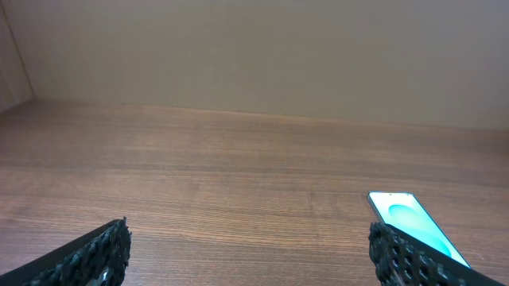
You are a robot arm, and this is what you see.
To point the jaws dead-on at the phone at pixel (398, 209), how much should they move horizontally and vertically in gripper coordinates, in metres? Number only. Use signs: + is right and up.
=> [+0.199, -0.164]
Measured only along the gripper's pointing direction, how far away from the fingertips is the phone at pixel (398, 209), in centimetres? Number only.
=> 20.7
